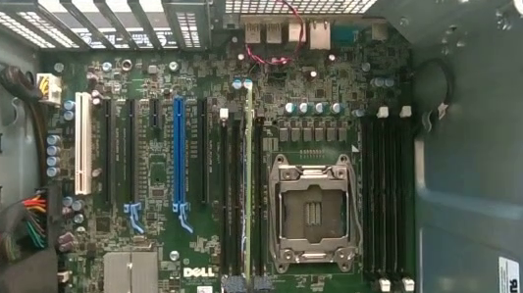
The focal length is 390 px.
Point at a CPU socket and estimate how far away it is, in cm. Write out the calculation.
Pixel: (312, 228)
Opposite edges: (313, 166), (313, 263)
Size in the image = 263 - 166 = 97 px
Physical size: about 8.4 cm
Distance from the camera = focal length * physical size / size in the image = 390 * 8.4 / 97 = 33.8 cm
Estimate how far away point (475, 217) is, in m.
0.261
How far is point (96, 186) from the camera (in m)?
0.334
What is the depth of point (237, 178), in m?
0.335
